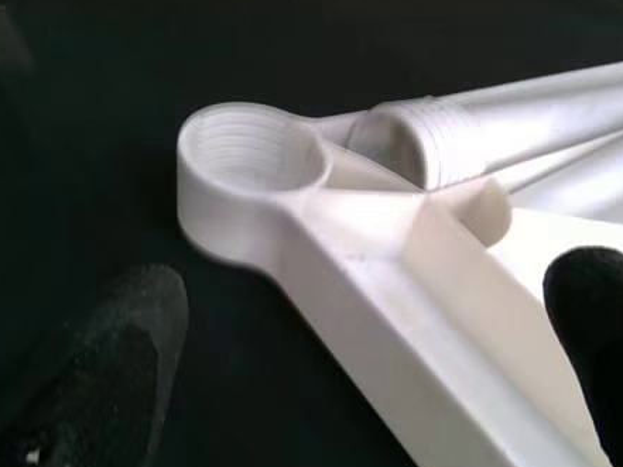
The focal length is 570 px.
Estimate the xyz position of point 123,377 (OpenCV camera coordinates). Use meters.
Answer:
(-0.024, 0.019, 0.075)

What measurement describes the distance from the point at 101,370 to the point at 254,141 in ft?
0.530

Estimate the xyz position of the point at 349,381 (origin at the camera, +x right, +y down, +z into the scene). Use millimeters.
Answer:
(12, 47, 184)

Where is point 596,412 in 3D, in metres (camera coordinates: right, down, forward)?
(0.042, 0.027, 0.085)

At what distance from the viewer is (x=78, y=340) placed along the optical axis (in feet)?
0.237

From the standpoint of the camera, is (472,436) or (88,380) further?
(472,436)

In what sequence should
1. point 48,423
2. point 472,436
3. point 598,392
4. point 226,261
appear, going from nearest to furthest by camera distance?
point 48,423 < point 598,392 < point 472,436 < point 226,261

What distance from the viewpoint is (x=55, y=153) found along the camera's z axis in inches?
8.92

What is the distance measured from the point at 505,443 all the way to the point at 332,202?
8.9 centimetres

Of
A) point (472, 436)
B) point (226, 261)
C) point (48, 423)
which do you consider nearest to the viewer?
point (48, 423)

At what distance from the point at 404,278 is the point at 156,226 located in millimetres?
92

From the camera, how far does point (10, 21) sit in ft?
0.944

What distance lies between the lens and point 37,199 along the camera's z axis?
20.8 cm

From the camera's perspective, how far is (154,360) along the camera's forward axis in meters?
0.086

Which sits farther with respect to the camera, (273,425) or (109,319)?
(273,425)

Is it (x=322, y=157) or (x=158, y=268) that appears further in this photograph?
(x=322, y=157)

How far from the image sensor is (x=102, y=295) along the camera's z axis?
3.32 inches

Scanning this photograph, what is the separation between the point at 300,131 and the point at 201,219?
1.99 inches

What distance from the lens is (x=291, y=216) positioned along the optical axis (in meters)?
0.187

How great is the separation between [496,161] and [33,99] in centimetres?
19.7

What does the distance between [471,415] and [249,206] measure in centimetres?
9.2

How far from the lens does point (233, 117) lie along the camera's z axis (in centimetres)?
21.9

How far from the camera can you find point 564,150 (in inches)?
9.96
